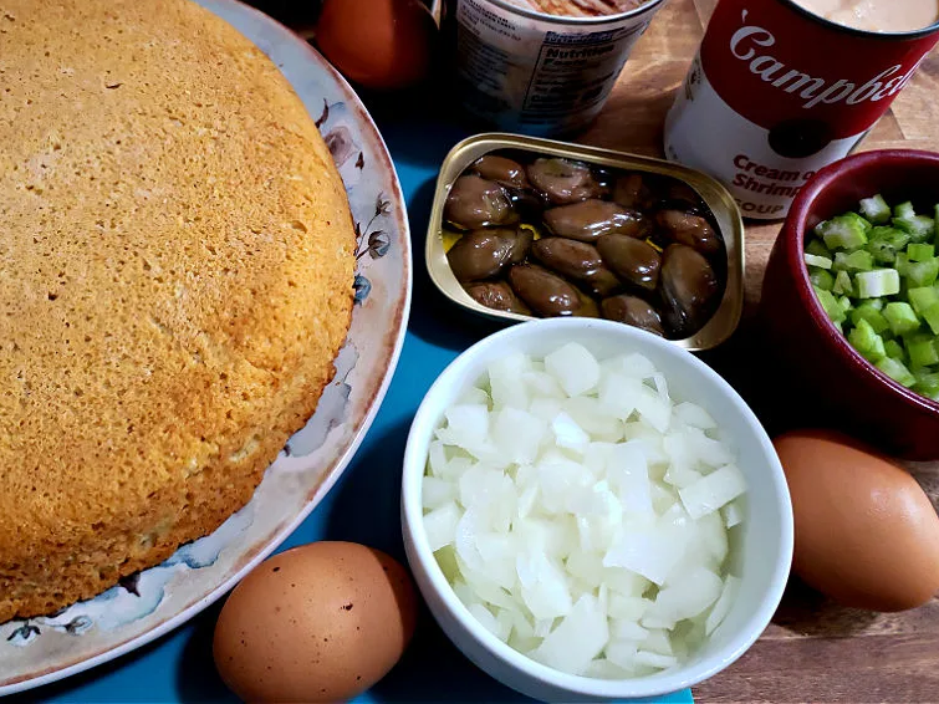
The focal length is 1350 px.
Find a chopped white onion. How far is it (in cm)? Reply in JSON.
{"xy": [583, 513], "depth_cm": 35.2}
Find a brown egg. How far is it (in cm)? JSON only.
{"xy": [861, 524], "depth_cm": 36.1}
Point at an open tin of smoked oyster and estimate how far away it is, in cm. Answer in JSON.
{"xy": [606, 176], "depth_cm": 43.1}
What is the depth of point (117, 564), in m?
0.343
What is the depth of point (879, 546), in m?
0.359
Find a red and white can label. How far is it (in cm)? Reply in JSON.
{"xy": [781, 92], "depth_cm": 40.2}
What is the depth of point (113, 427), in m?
0.336
